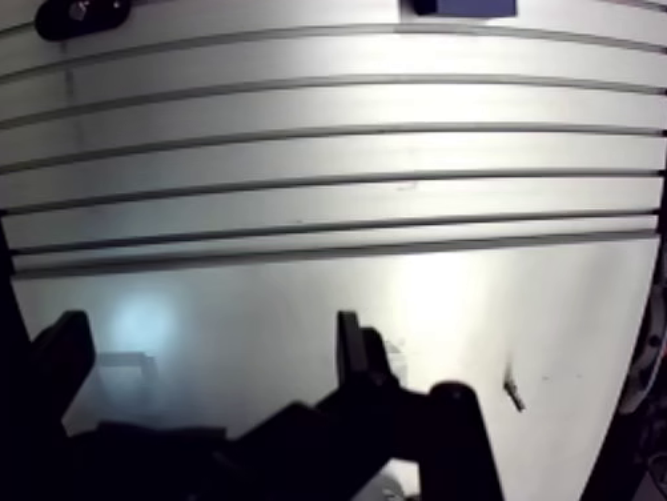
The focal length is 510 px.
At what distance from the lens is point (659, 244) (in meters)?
0.559

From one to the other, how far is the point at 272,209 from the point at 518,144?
269mm

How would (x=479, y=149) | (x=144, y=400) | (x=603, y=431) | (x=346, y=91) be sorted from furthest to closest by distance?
(x=603, y=431) > (x=144, y=400) > (x=479, y=149) > (x=346, y=91)

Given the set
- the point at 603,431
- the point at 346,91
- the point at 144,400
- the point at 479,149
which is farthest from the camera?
the point at 603,431

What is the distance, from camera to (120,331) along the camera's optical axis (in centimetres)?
55.1

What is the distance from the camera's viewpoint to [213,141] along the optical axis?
492mm

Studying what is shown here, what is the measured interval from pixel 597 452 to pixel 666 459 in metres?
1.590

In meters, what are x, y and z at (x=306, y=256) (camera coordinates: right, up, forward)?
(-0.028, -0.006, 0.532)

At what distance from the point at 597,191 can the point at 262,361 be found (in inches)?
17.20

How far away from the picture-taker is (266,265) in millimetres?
528

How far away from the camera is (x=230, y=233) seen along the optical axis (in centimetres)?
52.9

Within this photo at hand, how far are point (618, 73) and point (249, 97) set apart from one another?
0.403 meters

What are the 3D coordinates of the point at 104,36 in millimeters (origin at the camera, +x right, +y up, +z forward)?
(-223, 214, 436)

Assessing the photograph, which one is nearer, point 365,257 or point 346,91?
point 346,91

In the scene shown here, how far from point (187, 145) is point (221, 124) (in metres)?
0.043

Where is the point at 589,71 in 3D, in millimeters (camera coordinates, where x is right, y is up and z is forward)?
(279, 194, 480)

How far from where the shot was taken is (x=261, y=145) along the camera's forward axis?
0.493 m

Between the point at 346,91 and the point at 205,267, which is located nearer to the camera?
the point at 346,91

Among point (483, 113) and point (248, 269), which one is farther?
point (248, 269)

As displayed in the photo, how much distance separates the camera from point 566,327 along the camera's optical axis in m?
0.591

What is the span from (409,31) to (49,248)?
0.455 metres

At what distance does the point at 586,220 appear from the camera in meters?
0.548

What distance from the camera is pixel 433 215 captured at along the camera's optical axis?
0.532 meters
